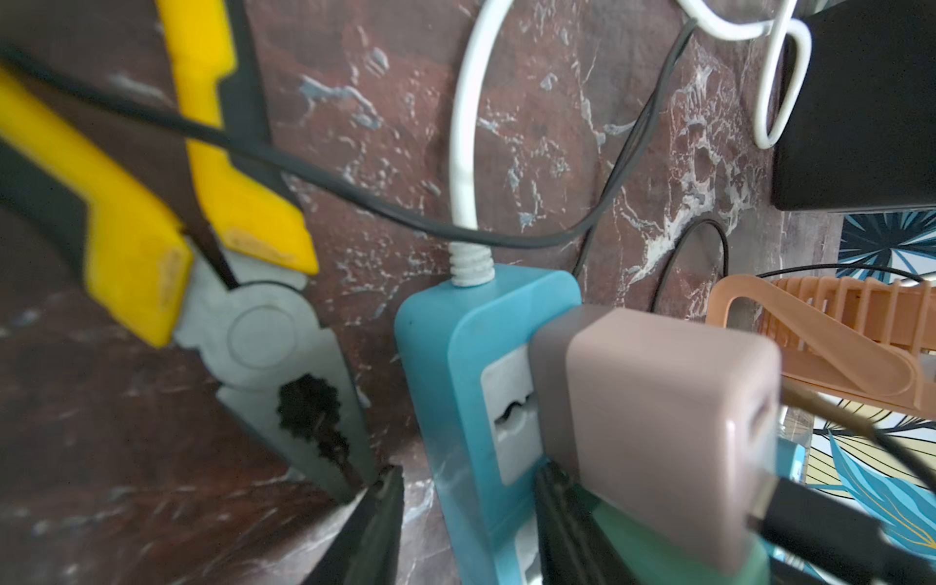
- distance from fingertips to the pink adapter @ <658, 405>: 5 cm
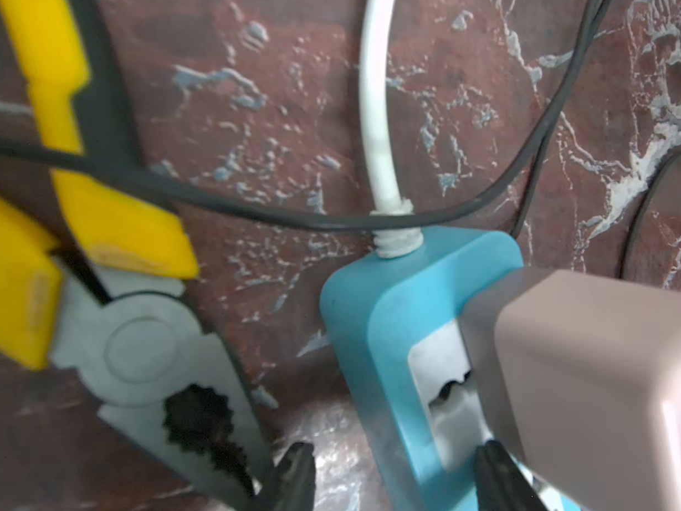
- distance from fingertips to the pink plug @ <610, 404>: 6 cm
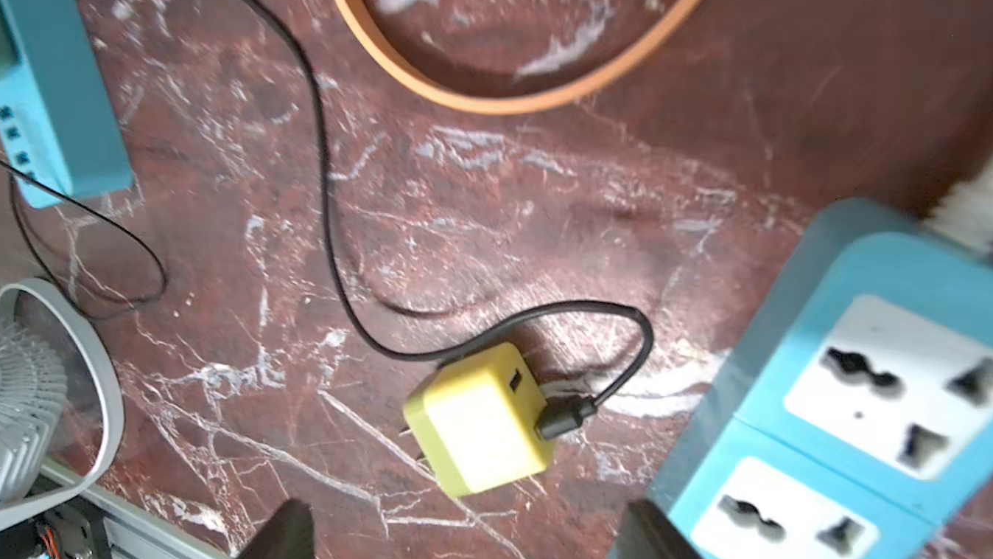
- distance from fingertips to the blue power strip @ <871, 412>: 10 cm
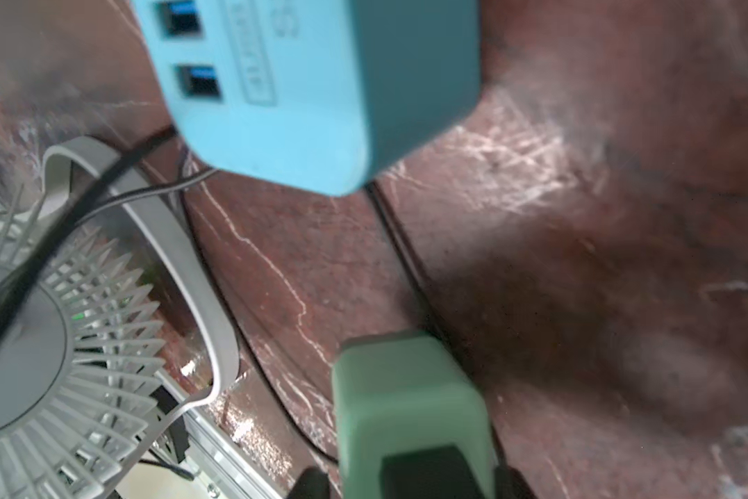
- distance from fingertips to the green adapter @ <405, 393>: 2 cm
